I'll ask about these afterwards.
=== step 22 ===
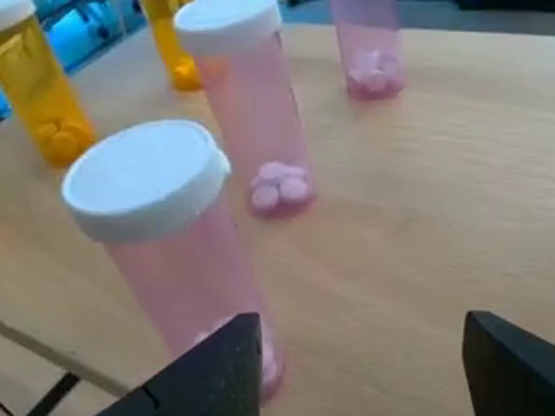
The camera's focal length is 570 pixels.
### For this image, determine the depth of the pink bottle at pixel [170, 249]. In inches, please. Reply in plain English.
The z-distance from the camera to the pink bottle at pixel [170, 249] is 4 inches.

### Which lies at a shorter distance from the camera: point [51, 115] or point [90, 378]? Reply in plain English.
Of the two, point [51, 115] and point [90, 378], the one nearest the camera is point [90, 378].

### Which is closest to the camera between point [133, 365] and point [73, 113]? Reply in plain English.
Between point [73, 113] and point [133, 365], the nearer to the camera turns out to be point [133, 365].

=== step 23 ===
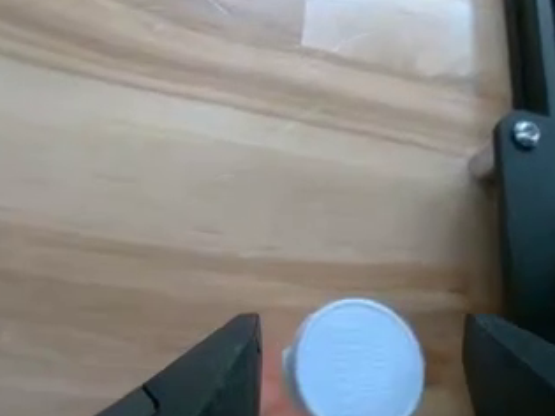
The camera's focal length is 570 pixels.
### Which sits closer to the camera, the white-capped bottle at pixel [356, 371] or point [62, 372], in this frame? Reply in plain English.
Of the white-capped bottle at pixel [356, 371] and point [62, 372], the one in front from the camera's view is the white-capped bottle at pixel [356, 371].

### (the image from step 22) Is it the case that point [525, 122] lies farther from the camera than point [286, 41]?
Nope.

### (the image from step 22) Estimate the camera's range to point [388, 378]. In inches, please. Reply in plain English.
The camera sees point [388, 378] at a depth of 5 inches.

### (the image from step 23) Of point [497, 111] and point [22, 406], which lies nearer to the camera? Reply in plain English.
Depth-wise, of point [497, 111] and point [22, 406], the nearer is point [22, 406].

